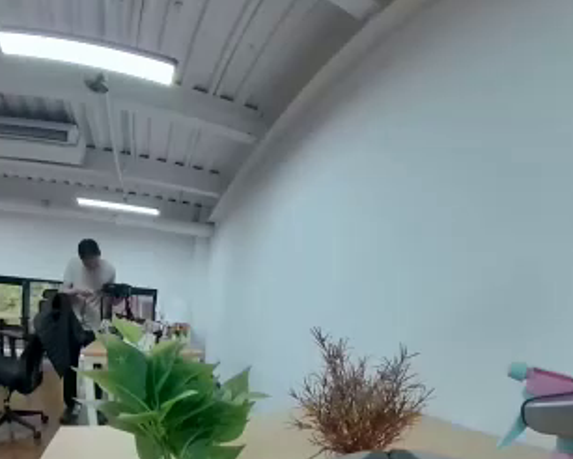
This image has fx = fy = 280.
depth reading for point 445,433 = 0.54 m
point 211,239 or point 372,211 in front = point 372,211
distance from camera to point 172,127 = 3.67 m
distance point 172,127 to point 211,239 = 2.11 m
point 286,357-point 221,334 closer to camera = point 286,357
point 209,150 depth value = 4.15 m
